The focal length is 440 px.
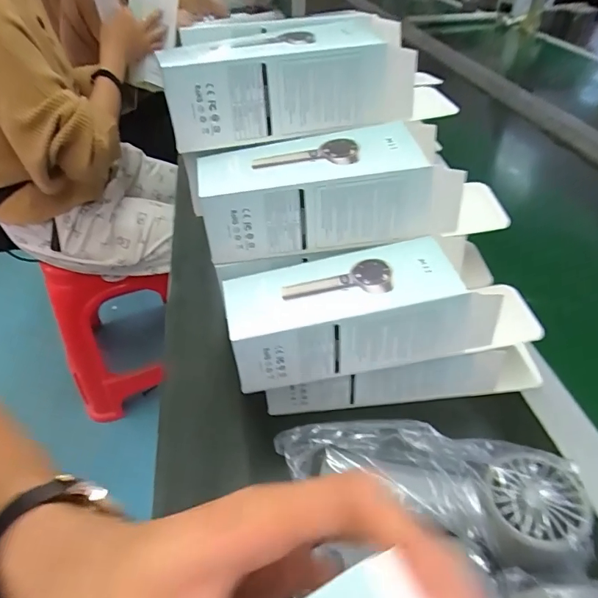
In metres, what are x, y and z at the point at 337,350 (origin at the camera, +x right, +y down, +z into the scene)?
(0.027, 0.036, 0.302)

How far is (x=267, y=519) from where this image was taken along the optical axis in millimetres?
136

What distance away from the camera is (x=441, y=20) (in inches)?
50.95

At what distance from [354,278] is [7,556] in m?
0.231

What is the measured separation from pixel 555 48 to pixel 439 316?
1.767m

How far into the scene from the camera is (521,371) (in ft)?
1.143

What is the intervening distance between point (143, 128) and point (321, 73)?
2.767 feet

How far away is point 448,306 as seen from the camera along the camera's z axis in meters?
0.294

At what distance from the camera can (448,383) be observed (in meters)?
0.350

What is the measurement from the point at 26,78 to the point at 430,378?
0.720 meters

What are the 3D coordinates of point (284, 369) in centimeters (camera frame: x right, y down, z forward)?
(-1.0, 4.8, 29.9)

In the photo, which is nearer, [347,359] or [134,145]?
[347,359]

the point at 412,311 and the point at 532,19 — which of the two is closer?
the point at 412,311

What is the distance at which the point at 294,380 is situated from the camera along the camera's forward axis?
0.309m

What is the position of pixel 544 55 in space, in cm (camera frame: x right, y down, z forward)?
(90.0, -89.2, 159.6)

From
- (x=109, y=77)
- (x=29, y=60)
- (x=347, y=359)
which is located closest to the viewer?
(x=347, y=359)

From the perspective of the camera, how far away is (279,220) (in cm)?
30.8

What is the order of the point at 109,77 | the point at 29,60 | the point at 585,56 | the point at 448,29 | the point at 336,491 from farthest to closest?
1. the point at 585,56
2. the point at 448,29
3. the point at 109,77
4. the point at 29,60
5. the point at 336,491

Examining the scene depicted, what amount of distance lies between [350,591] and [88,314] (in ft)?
3.521

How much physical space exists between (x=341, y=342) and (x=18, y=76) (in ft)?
2.248

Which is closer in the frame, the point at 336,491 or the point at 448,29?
the point at 336,491

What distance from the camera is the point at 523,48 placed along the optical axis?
5.092 ft

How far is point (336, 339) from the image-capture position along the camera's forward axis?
0.966ft
